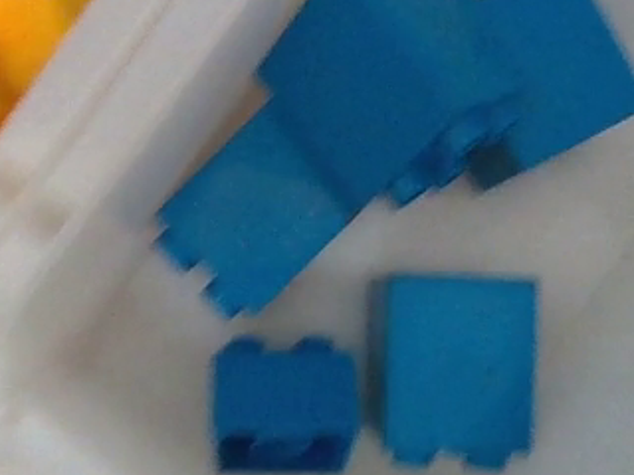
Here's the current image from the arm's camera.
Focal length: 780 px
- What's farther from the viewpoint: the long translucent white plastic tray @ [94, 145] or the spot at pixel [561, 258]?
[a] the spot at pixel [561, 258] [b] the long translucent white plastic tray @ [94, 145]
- a
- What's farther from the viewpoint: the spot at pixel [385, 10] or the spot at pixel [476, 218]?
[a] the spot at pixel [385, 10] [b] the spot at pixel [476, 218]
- b
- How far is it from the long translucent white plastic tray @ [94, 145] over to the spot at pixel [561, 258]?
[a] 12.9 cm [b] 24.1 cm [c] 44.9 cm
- a
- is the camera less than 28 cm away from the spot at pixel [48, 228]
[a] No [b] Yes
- b
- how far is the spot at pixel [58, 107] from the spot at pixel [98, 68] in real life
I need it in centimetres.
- 0.9 cm
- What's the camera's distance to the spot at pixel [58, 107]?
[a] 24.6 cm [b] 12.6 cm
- b
